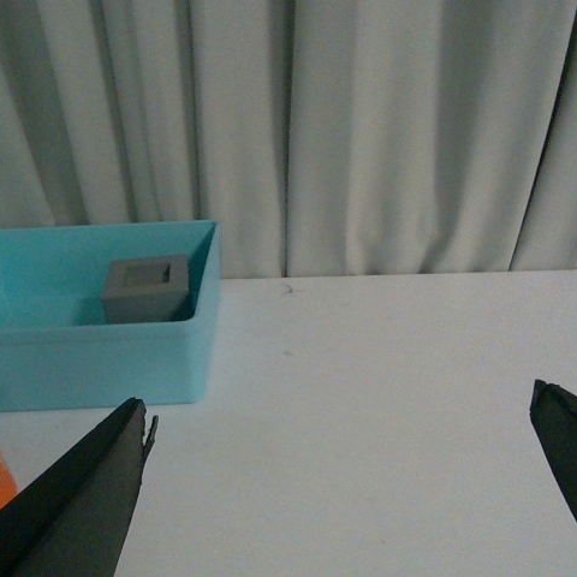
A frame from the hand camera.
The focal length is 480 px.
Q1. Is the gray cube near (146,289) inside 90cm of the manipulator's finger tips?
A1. yes

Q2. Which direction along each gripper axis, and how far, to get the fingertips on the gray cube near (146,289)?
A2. 15.2cm to the left, 17.8cm down, 36.2cm forward

